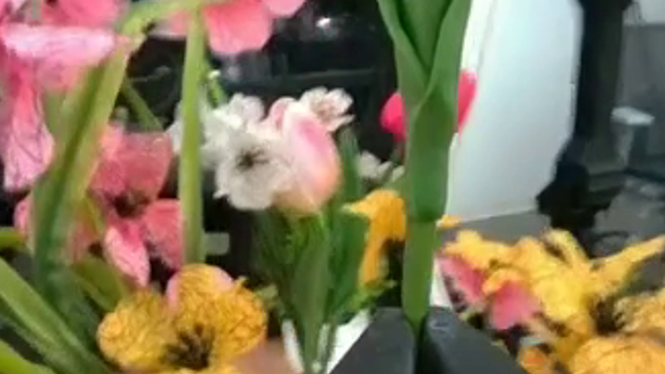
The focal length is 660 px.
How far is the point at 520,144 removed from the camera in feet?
8.917

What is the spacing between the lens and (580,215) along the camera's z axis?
770 mm

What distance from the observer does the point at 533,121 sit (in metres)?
2.682

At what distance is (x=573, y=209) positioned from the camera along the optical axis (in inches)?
30.27

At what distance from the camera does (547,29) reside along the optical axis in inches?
100.98

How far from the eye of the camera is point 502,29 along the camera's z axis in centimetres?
262.1

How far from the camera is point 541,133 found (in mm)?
2686

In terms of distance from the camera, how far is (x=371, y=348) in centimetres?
8.8

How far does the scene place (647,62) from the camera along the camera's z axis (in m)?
2.621
